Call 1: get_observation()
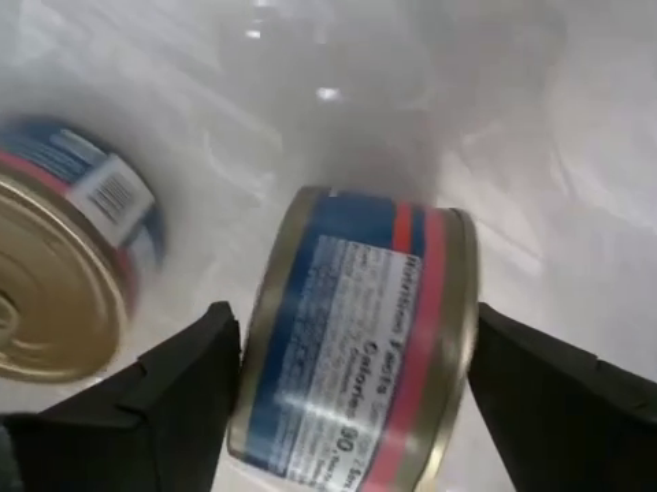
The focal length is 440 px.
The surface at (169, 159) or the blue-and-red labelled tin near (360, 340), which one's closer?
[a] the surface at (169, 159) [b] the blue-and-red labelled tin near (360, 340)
b
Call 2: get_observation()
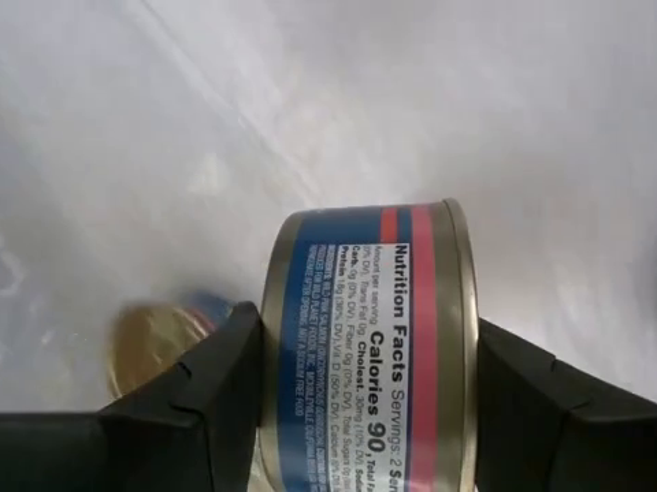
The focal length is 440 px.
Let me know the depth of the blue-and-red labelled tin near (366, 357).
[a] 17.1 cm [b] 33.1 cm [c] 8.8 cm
c
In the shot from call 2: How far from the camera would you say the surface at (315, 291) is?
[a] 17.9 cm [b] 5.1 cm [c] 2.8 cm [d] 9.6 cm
d
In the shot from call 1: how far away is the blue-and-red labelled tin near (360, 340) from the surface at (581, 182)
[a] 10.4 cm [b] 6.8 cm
a
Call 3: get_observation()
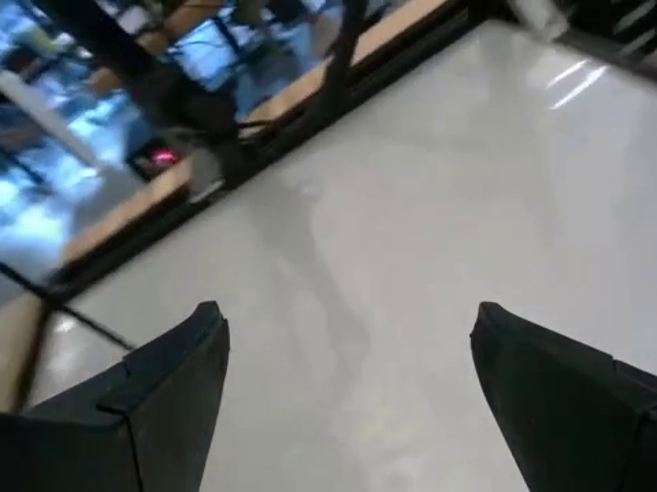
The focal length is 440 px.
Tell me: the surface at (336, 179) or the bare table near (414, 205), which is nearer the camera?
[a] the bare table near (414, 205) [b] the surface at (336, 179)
a
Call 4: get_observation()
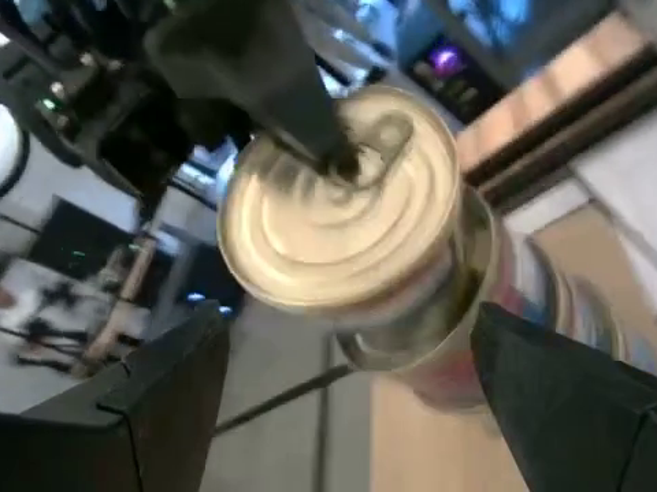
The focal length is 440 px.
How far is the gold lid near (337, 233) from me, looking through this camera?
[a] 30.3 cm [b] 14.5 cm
b
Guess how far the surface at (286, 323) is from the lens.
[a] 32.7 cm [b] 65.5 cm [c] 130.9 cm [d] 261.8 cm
d
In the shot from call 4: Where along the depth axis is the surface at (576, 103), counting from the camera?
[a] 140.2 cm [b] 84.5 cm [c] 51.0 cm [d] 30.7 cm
c
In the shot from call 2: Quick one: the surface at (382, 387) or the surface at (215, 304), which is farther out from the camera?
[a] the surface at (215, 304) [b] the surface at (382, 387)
a
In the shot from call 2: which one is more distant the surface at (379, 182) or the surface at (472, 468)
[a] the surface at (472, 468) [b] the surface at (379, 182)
b
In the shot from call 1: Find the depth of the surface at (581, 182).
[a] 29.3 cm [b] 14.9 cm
b
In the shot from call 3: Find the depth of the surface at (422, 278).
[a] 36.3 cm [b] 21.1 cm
a
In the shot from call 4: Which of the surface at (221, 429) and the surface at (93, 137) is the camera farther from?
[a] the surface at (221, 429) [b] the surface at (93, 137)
a
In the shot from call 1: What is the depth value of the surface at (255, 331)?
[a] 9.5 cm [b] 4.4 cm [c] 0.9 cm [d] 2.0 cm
a
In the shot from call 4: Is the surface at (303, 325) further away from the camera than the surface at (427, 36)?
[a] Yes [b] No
a
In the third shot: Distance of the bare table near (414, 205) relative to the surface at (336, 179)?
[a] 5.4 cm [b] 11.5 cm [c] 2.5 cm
b
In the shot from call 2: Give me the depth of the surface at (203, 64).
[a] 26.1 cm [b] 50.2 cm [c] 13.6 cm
a
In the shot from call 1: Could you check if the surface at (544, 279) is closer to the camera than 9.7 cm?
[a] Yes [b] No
b
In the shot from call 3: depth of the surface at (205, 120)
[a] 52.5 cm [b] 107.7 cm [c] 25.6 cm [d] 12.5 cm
a
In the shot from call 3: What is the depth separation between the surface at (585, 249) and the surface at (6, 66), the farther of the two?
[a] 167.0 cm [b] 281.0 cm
b
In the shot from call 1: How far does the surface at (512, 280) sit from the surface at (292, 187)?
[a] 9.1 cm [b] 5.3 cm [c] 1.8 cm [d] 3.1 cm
a
